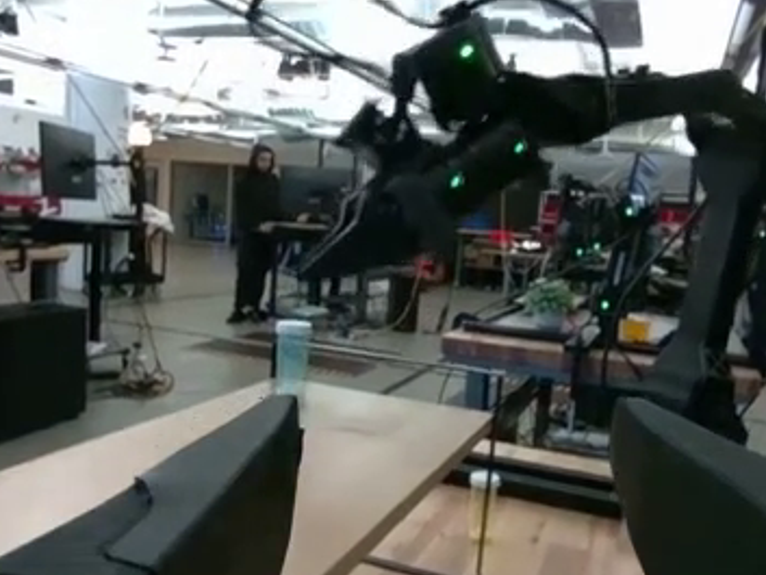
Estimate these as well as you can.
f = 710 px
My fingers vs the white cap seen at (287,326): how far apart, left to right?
Left 100 mm.
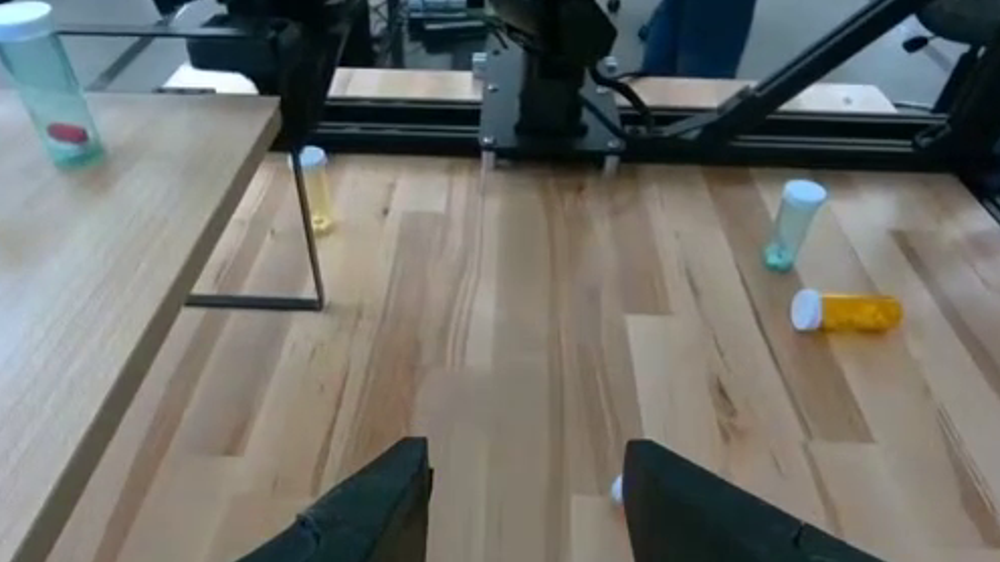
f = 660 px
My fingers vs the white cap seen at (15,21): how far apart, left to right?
Left 189 mm.
